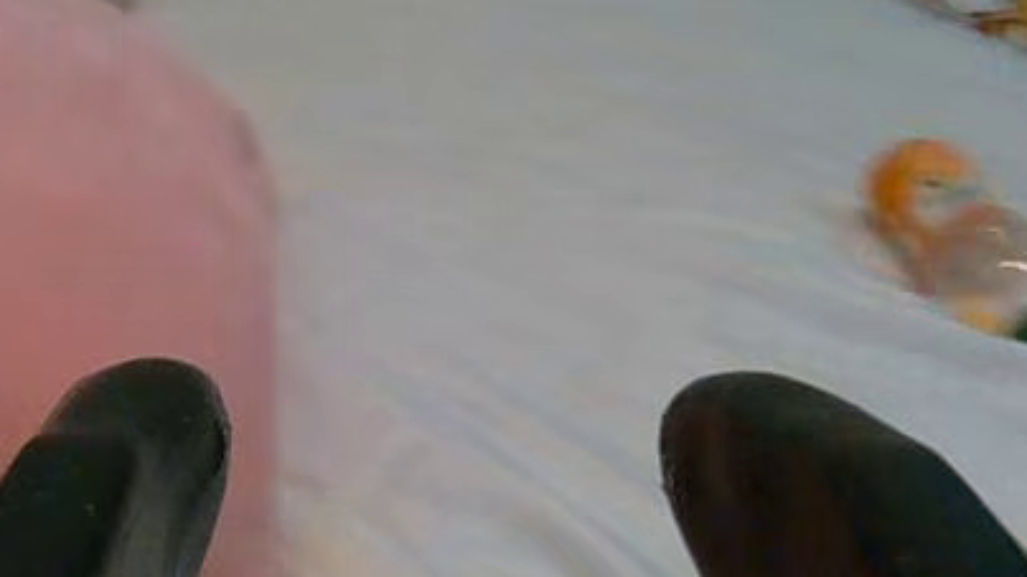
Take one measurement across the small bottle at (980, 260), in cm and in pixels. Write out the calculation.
Physical size ≈ 6.4 cm
Opposite edges: (938, 301), (1025, 219)
Apparent size = √((1025 − 938)² + (301 − 219)²) = 120 px
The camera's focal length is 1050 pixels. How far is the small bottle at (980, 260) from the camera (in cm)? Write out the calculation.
Distance from the camera = focal length × physical size / apparent size = 1050 × 6.4 / 120 = 56.0 cm
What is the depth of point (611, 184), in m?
0.671
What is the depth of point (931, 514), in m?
0.071
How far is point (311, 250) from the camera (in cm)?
58.1
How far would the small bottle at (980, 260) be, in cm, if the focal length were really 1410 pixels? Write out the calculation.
Distance from the camera = focal length × physical size / apparent size = 1410 × 6.4 / 120 = 75.2 cm
